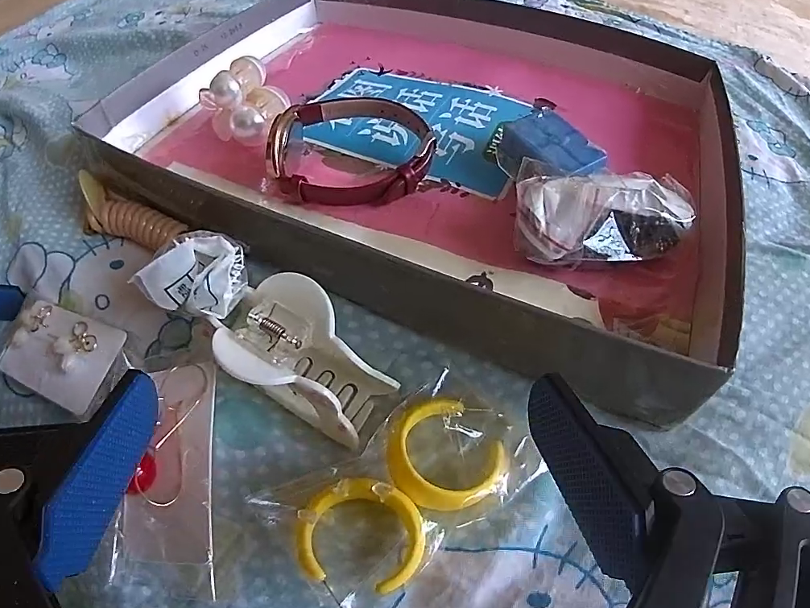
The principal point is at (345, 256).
How is the watch positioned relative to the camera? Give its x, y, z in centimetres, where the axes are x forward, y right, z up.
Answer: (20.4, 2.5, 2.7)
